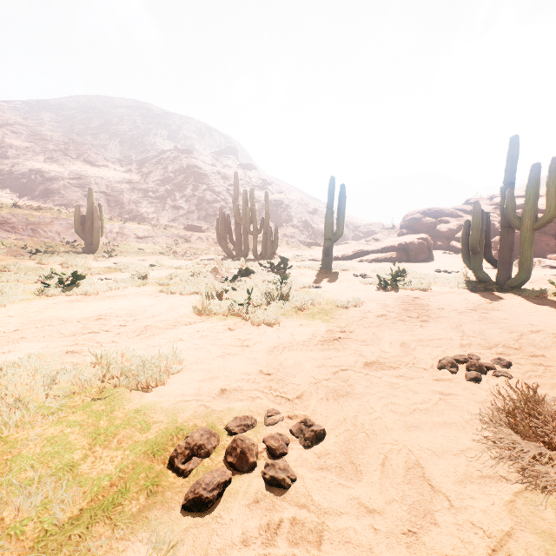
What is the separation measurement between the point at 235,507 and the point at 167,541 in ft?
0.96

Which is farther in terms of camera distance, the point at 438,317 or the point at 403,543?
the point at 438,317

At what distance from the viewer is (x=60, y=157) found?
5497 centimetres

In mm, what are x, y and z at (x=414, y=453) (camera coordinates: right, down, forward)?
(776, 992, 1576)

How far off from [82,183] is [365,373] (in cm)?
5775

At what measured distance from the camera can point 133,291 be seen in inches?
260

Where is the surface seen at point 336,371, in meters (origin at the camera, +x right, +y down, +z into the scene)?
(0.54, 0.86, 2.56)

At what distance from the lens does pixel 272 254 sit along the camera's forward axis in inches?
618

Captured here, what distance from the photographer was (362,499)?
128 cm

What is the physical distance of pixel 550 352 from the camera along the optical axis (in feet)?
10.2

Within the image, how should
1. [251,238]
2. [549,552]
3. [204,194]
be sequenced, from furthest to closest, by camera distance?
[204,194], [251,238], [549,552]

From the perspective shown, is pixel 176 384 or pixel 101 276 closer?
pixel 176 384

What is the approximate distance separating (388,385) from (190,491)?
1.70 metres

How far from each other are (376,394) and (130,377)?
2.04m

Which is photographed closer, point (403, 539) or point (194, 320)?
point (403, 539)

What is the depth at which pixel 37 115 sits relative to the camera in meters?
68.1

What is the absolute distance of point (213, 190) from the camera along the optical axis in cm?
5166

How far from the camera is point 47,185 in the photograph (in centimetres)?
4331

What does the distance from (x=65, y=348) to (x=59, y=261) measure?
33.1ft

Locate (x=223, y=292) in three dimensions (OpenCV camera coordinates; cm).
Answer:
(-109, 29, 559)

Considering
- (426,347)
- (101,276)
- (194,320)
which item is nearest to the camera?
(426,347)

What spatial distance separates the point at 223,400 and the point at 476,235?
7.70m

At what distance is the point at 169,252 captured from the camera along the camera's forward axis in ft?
78.2
